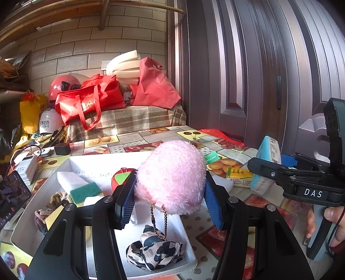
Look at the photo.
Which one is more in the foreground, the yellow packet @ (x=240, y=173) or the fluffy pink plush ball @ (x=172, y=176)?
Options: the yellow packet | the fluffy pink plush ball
the fluffy pink plush ball

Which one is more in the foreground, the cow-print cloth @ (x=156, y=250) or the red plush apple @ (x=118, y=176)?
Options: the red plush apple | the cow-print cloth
the cow-print cloth

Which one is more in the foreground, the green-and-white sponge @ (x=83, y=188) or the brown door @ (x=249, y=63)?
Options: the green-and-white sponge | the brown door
the green-and-white sponge

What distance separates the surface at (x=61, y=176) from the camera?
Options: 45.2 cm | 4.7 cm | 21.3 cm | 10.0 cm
21.3 cm

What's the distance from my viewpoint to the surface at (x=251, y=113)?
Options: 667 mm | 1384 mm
667 mm

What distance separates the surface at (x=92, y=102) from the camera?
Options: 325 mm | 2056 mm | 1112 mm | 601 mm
601 mm

